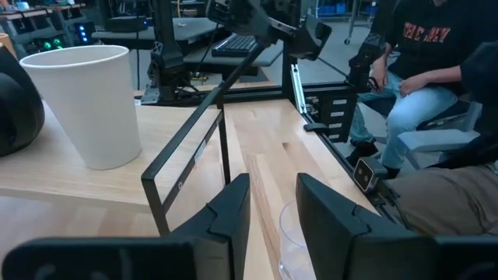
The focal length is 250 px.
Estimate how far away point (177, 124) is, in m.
0.34
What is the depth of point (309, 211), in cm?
8.7
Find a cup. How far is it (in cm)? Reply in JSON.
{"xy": [80, 75], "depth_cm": 19.4}
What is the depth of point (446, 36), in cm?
123.3
